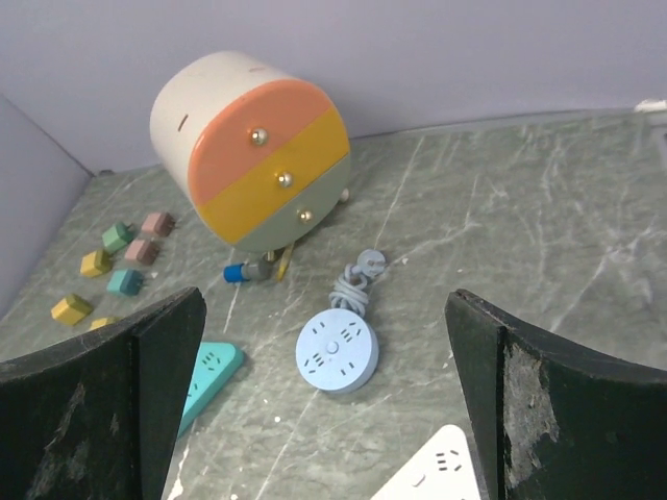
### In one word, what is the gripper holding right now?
Nothing

### how far away is point [273, 246] from the small blue-and-grey plug at [245, 272]
I get 2.4 inches.

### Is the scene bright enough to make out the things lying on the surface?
Yes, the lighting is soft and even enough to see them clearly.

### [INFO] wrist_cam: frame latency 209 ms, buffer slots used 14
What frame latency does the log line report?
The log line reports a frame latency of 209 ms.

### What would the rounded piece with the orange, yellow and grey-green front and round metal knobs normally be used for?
It looks like a little set of drawers, which is normally used for storing small items.

### Tell me the distance from the camera to point [285, 336].
Somewhere near 22.3 inches.

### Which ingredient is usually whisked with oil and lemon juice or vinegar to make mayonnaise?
Egg yolk

